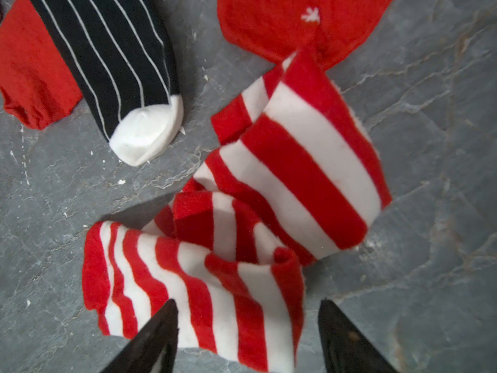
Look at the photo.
Q1. In top-left-origin pixel coordinates, would checking whether the y of the red sock @ (272, 26) is below the y of the red-and-white striped sock @ (283, 199) numerically return true?
A1. yes

Q2. Rotating the picture 90 degrees counterclockwise, which would sit farther left, the red-and-white striped sock @ (283, 199) or the red sock @ (272, 26)?
A2. the red sock

